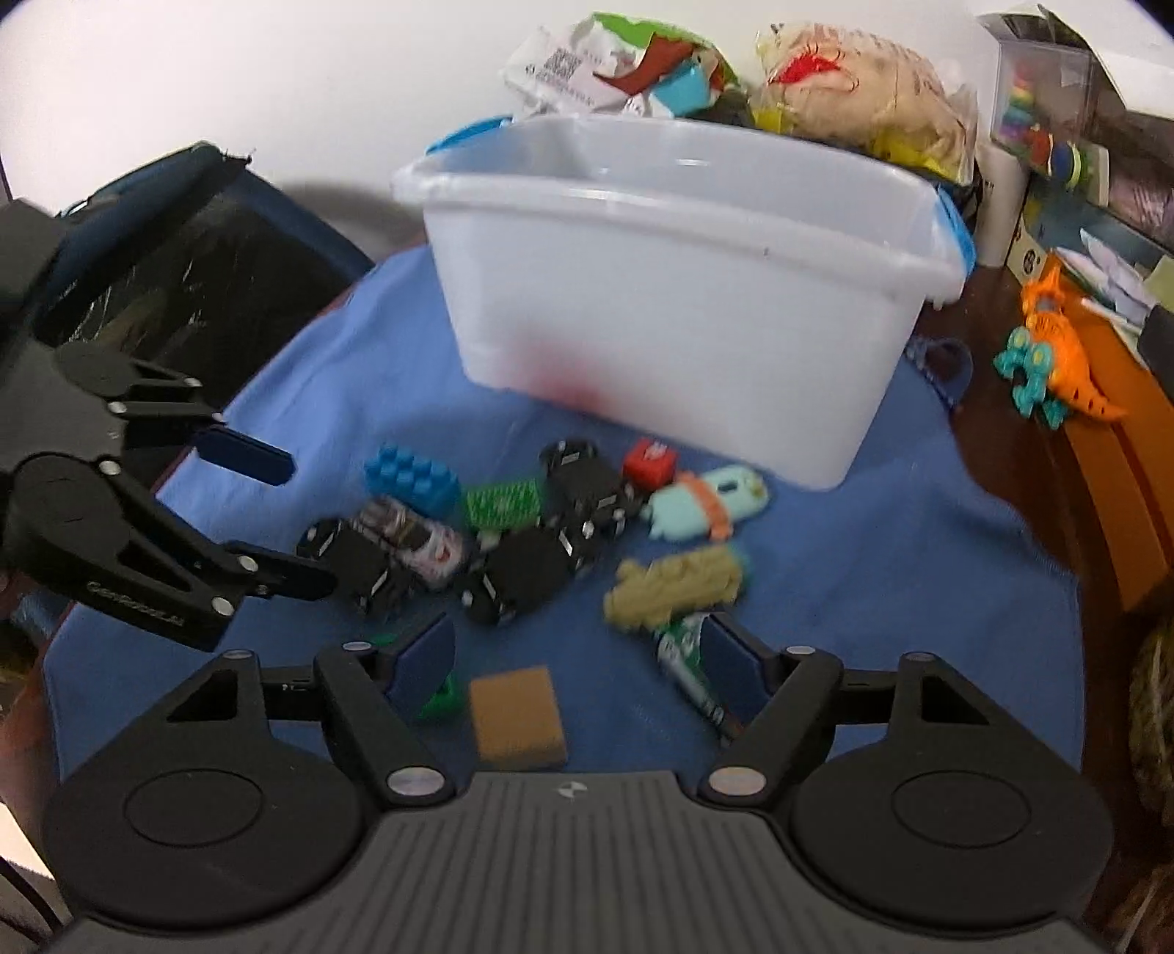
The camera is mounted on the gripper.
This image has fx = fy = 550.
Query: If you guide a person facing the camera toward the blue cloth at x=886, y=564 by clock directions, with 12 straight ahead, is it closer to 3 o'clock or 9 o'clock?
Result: 9 o'clock
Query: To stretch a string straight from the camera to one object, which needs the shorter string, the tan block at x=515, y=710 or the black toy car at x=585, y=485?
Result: the tan block
